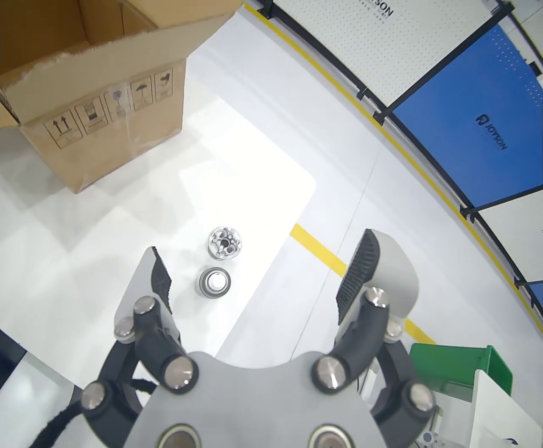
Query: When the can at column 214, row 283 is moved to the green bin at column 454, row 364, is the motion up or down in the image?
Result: down
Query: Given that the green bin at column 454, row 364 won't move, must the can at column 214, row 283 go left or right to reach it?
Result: right
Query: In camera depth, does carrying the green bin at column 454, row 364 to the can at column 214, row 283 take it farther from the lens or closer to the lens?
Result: closer
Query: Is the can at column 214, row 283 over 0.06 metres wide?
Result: no
